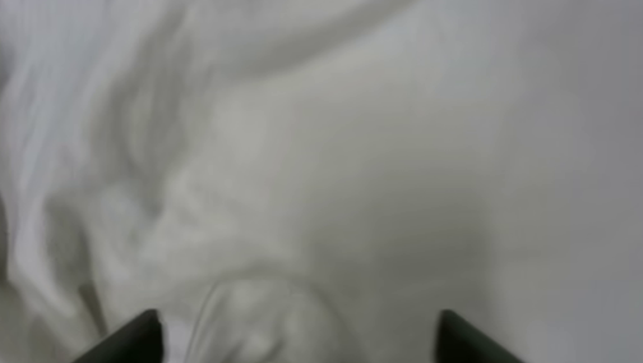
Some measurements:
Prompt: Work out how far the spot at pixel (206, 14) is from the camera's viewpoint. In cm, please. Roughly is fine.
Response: 14

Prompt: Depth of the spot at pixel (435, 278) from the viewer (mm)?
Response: 166

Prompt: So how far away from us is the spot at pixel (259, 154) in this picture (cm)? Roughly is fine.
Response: 15

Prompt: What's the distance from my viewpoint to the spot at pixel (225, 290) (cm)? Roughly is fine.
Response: 15

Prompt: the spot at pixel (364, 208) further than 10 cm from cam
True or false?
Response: true

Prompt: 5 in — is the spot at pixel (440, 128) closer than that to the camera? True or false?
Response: false

